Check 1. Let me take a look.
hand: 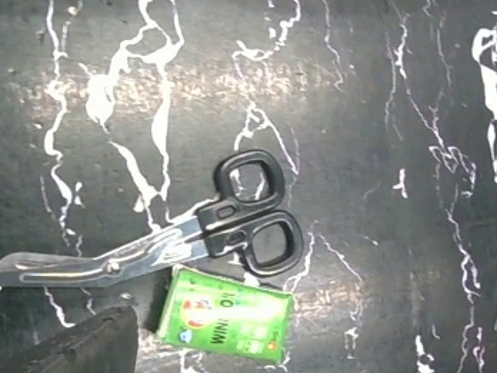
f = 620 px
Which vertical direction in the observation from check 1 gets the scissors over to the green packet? down
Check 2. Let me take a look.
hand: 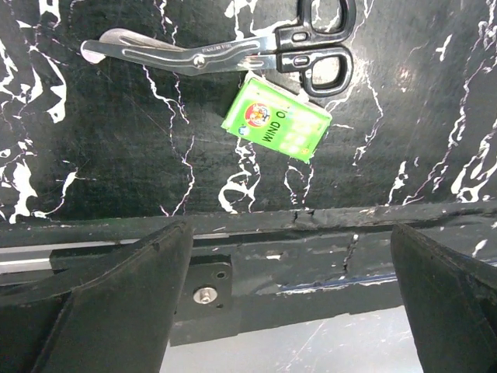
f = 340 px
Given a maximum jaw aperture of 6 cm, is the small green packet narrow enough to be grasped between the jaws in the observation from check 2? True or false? true
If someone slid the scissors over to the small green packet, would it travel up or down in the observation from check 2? down
